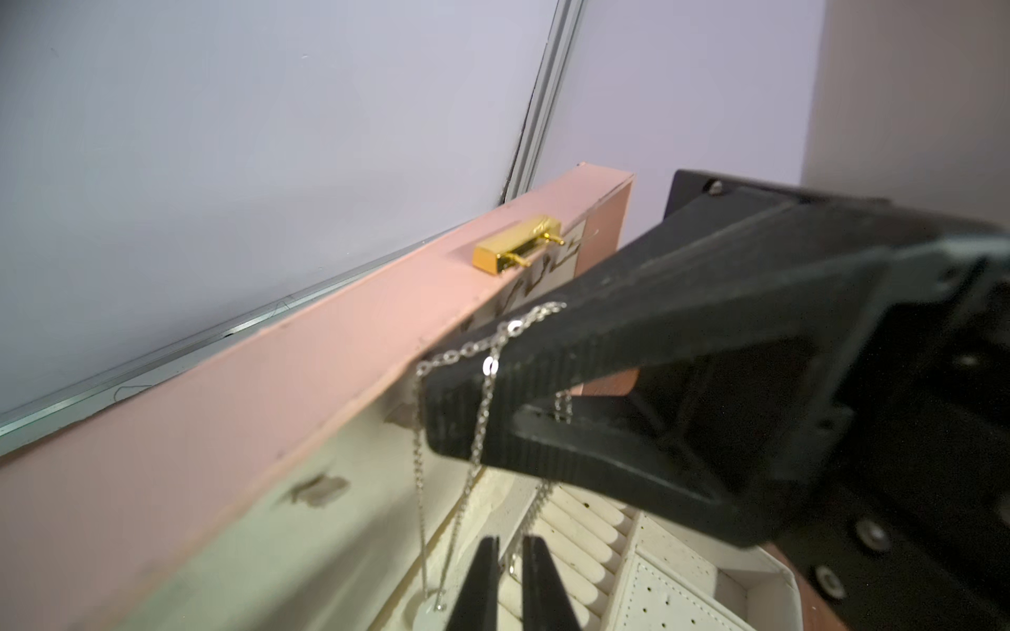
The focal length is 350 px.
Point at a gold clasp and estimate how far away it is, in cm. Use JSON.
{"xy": [516, 248], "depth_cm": 9.7}
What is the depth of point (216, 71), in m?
0.253
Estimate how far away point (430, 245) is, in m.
0.101
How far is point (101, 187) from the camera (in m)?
0.239
